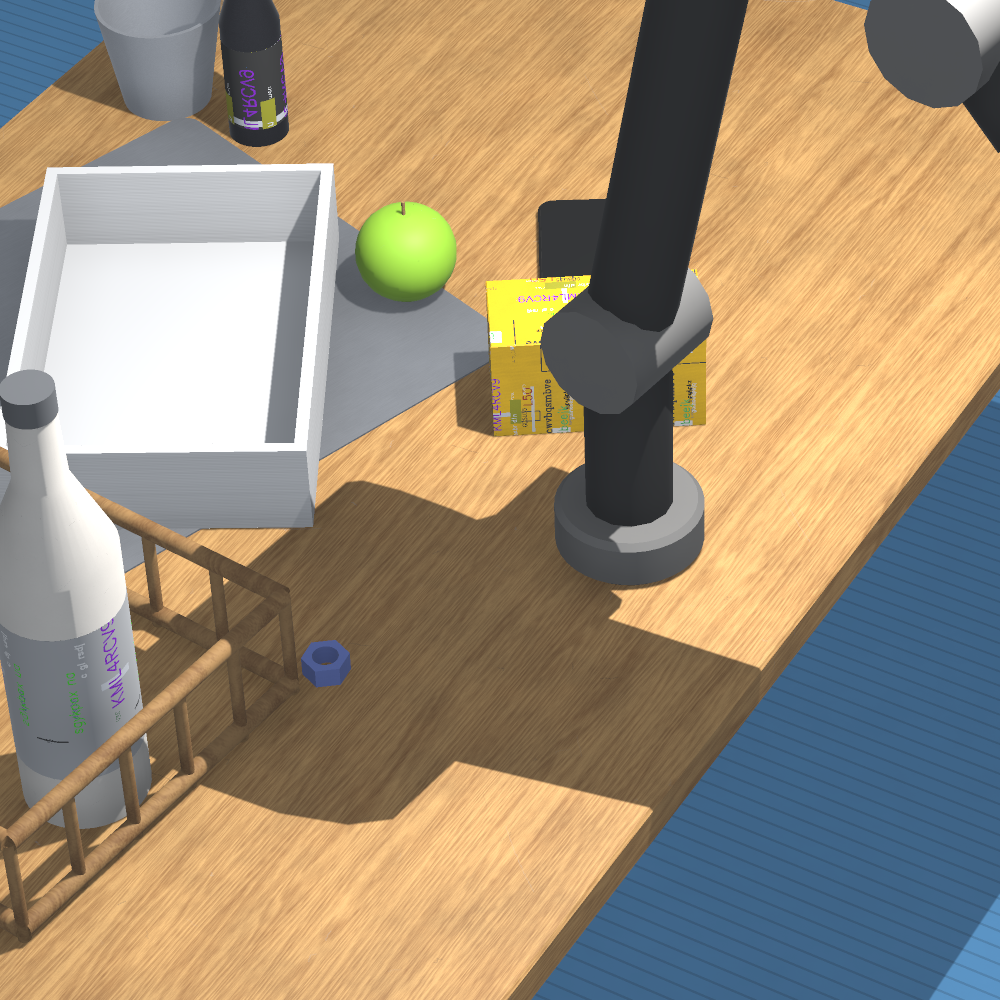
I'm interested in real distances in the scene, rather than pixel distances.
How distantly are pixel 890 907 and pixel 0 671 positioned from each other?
1.01m

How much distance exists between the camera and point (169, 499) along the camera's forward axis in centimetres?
230.9

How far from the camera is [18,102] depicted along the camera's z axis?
3903mm

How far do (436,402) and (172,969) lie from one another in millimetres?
510

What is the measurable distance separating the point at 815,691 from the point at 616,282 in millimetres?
1116

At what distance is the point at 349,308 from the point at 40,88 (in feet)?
4.97

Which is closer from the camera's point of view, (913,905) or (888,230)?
(888,230)

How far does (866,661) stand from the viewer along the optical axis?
3217mm

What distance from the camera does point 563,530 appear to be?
2.27 m

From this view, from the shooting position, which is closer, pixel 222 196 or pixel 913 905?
pixel 222 196

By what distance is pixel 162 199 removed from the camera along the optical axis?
2.52 metres

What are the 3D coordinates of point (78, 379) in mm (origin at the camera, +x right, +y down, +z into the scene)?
(-280, -80, 2437)

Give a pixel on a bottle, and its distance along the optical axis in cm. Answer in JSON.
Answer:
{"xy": [62, 614], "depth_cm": 201.9}

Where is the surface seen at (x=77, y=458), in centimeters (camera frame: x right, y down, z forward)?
(-26.4, -2.6, 228.9)

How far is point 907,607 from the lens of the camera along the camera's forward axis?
3.27m

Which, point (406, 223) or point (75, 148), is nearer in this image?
point (406, 223)

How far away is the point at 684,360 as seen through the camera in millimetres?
2350

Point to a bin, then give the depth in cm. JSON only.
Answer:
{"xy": [186, 335], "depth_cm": 246.8}

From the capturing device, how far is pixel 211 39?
2.63 m
